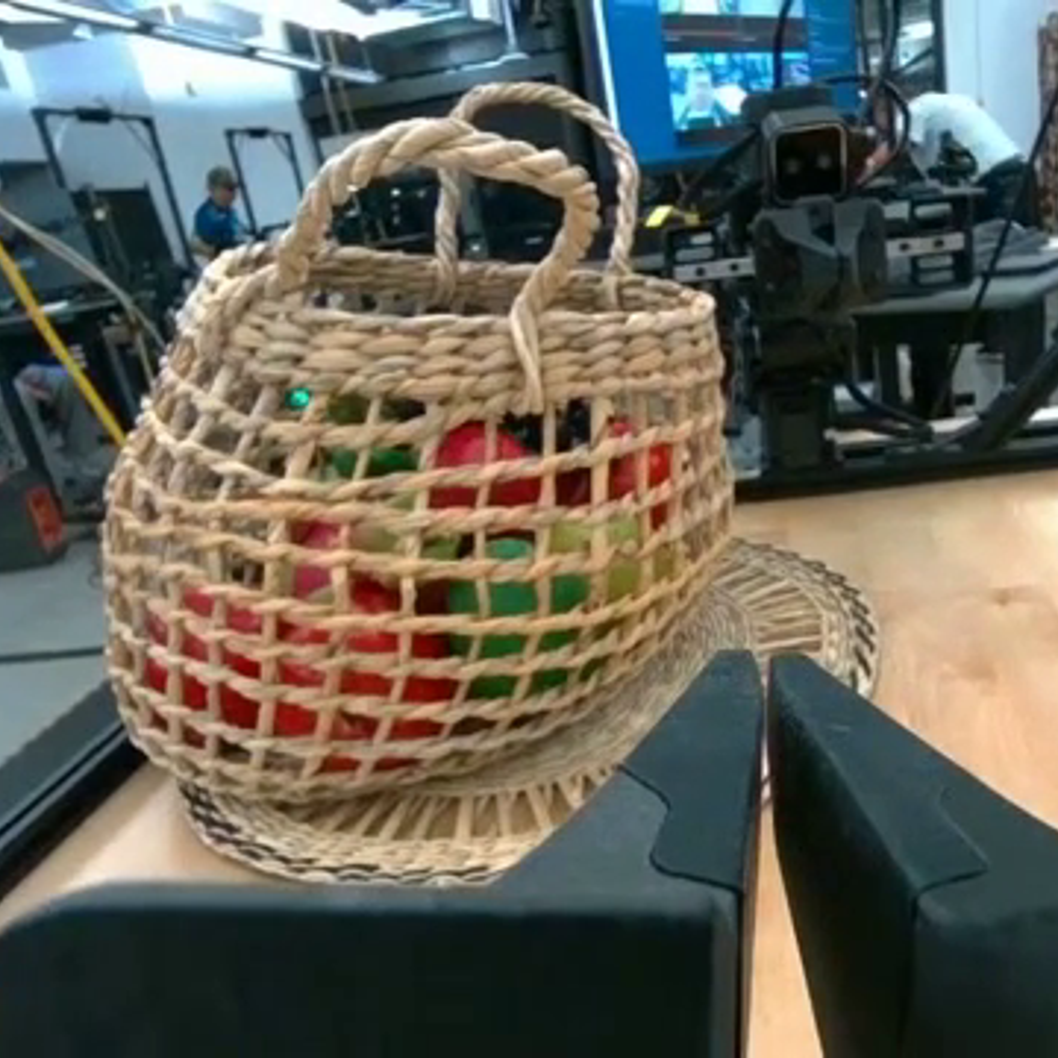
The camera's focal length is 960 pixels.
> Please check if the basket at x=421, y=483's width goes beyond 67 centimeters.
Nope.
